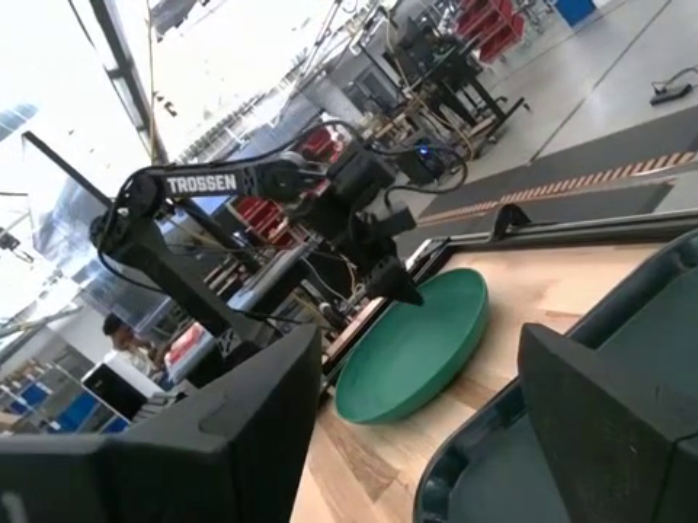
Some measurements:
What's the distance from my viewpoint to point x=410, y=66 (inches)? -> Depth: 175.0 inches.
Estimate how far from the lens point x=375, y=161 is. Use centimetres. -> I'd say 59.8 centimetres.
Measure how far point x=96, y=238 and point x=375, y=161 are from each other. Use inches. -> It's about 16.0 inches.
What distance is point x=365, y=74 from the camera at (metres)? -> Around 4.640 metres.
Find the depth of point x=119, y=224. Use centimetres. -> Roughly 65.7 centimetres.
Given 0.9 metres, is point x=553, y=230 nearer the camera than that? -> Yes.
